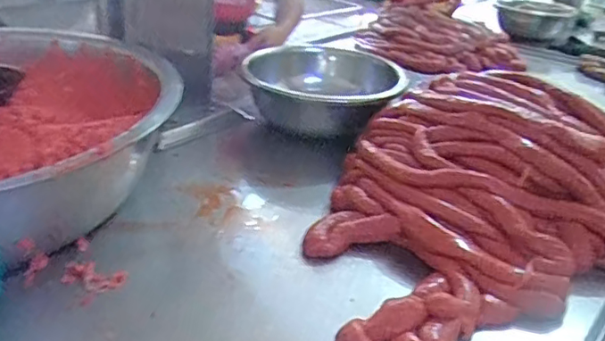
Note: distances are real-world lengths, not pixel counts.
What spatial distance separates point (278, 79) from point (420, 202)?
50.9 centimetres

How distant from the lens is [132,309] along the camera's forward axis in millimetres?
658

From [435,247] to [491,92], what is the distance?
0.34 meters

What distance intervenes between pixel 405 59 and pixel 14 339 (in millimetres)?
1271

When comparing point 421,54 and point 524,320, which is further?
point 421,54

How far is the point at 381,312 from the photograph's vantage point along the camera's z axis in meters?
0.65

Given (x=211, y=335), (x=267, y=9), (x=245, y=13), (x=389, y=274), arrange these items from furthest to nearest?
(x=267, y=9)
(x=245, y=13)
(x=389, y=274)
(x=211, y=335)

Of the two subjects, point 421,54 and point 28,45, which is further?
point 421,54

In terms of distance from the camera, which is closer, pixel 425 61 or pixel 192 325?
pixel 192 325

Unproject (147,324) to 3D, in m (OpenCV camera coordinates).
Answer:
(-0.178, 0.177, 0.642)

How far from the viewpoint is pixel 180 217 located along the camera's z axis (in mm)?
859

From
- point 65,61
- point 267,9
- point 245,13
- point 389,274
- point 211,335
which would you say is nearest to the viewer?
point 211,335

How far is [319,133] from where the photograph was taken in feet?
3.60

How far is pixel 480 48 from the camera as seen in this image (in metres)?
1.62

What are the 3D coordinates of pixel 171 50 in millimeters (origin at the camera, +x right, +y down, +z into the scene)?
(-243, -223, 1040)

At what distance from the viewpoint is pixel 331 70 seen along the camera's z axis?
1.18m

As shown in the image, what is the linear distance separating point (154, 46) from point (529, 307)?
0.77 m

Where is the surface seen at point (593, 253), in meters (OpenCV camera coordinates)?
(0.412, 0.117, 0.790)

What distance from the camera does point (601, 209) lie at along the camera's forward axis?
82.0cm

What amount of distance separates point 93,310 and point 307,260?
0.925 feet

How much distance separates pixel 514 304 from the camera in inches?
27.71

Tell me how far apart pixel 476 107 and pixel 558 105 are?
15.1 cm

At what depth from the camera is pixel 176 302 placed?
68.5 centimetres
